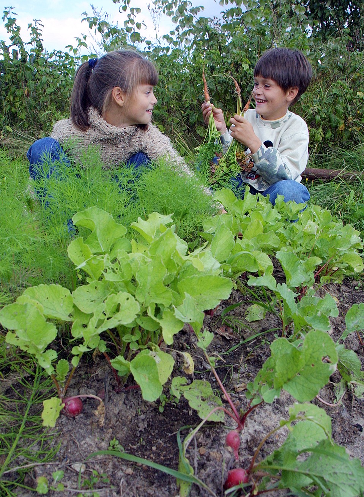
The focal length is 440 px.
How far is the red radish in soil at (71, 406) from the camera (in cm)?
51.4
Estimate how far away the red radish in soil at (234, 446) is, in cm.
48.5
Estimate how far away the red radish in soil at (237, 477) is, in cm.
45.7
